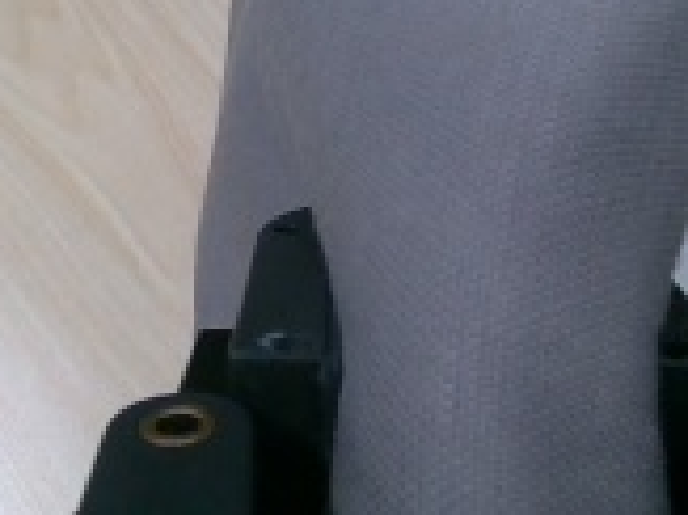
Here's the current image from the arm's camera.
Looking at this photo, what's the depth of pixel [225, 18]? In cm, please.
Somewhere near 35.9 cm.
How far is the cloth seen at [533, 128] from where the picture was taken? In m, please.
Approximately 0.077 m.
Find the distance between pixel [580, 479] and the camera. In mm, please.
73 mm, roughly.
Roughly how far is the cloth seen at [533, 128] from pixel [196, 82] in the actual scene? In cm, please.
28.7 cm
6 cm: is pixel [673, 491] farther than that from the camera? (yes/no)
Yes.
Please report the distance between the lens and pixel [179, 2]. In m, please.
Pixel [179, 2] sits about 0.363 m away.
